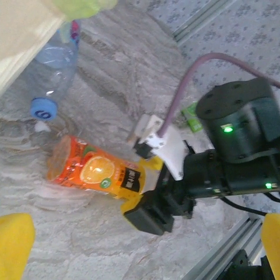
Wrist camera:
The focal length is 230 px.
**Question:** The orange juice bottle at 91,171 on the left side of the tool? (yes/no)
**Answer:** yes

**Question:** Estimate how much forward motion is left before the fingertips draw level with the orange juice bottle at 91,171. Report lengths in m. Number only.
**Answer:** 0.167

